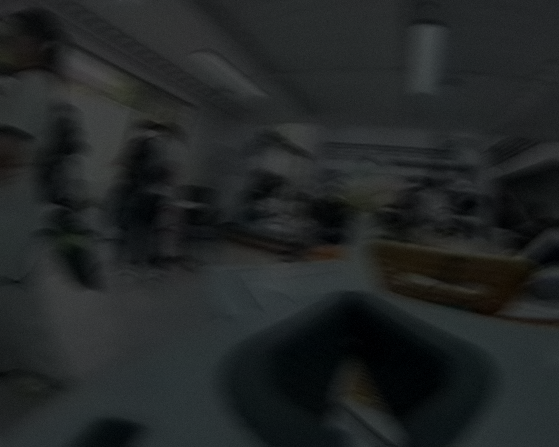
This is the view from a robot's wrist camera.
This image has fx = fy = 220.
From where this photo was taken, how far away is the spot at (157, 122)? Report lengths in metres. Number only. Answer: 3.90
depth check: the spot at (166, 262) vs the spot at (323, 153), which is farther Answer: spot at (323, 153)
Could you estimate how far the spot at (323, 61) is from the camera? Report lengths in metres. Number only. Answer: 2.47
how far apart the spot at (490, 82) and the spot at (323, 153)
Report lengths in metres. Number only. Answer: 3.66
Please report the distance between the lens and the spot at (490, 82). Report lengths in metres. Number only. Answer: 1.68
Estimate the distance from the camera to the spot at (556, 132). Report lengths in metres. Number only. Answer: 1.77
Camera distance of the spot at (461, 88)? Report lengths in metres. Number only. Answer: 2.05
